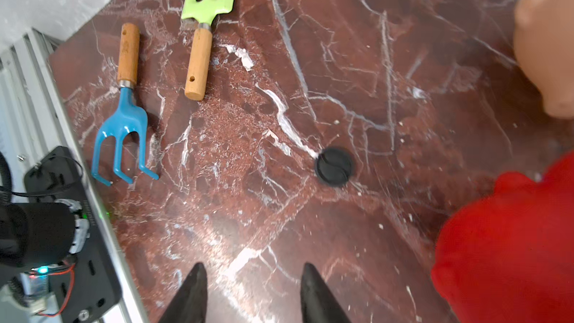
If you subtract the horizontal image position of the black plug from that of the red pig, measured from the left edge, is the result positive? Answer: Yes.
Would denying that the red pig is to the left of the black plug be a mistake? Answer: No.
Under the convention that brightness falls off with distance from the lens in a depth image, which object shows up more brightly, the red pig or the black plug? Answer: The red pig.
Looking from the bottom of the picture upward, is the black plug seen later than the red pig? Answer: Yes.
